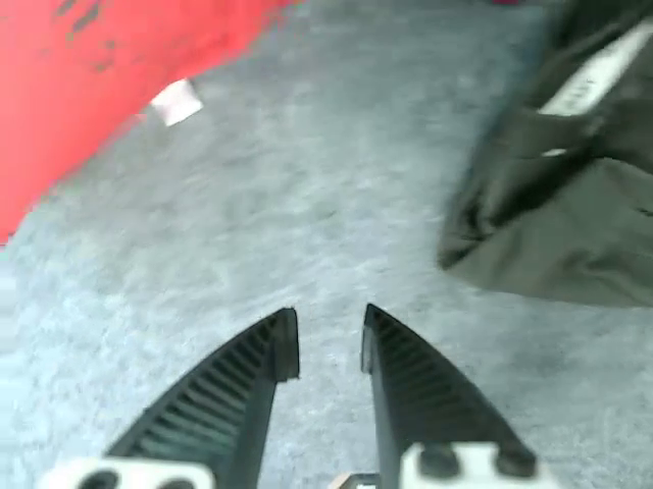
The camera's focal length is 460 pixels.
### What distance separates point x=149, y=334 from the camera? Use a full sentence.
The estimated depth of point x=149, y=334 from the camera is 22.6 cm.

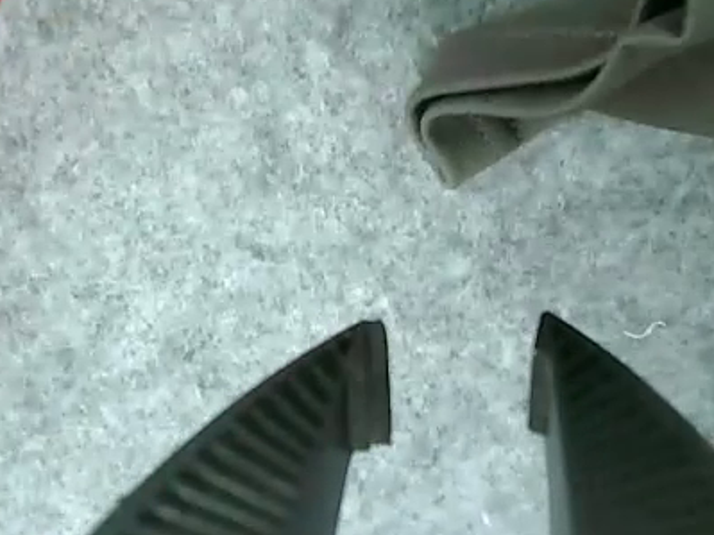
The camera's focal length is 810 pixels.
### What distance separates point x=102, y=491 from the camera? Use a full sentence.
The estimated depth of point x=102, y=491 from the camera is 22.0 cm.

